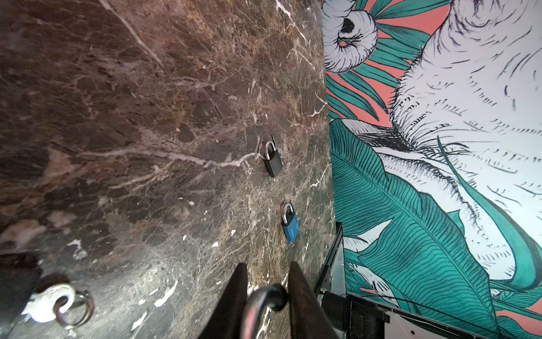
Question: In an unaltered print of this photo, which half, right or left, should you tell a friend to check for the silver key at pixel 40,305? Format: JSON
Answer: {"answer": "left"}

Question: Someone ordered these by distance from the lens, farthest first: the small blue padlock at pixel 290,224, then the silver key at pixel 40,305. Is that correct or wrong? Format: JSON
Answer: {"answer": "correct"}

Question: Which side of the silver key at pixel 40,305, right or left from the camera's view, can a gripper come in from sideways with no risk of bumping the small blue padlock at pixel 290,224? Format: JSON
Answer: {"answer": "left"}

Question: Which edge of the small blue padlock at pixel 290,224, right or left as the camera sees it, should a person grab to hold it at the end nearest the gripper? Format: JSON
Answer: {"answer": "left"}

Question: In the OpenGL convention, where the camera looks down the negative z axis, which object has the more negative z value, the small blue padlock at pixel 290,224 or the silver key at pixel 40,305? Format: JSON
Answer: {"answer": "the small blue padlock"}

